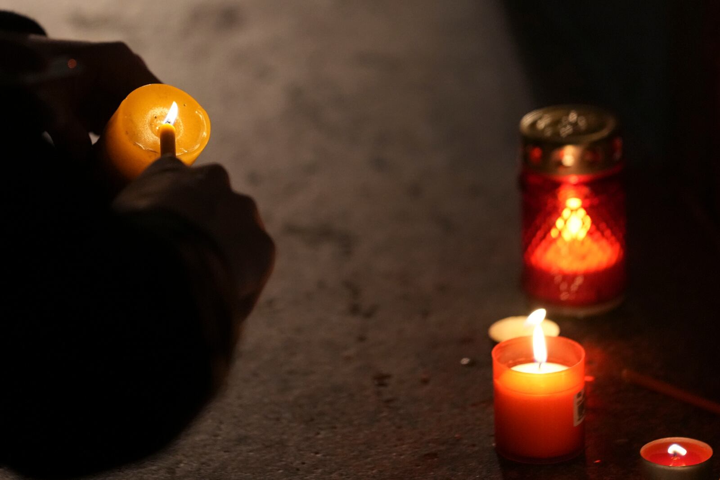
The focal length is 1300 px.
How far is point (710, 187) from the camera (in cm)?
96.6
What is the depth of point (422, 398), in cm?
75.5
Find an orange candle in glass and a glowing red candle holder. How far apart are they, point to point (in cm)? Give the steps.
Orange candle in glass: pixel (538, 398), depth ≈ 66.9 cm
Glowing red candle holder: pixel (573, 210), depth ≈ 81.0 cm
Difference across the image ≈ 10.8 cm
Depth difference = 81.0 - 66.9 = 14.1 cm
Distance = sqrt(difference across the image^2 + depth difference^2) = sqrt(10.8^2 + 14.1^2) = 17.8 cm
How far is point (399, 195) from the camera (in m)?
1.062
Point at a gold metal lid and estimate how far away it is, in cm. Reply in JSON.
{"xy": [570, 140], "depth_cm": 79.1}
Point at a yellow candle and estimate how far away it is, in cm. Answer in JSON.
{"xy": [153, 129], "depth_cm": 65.1}
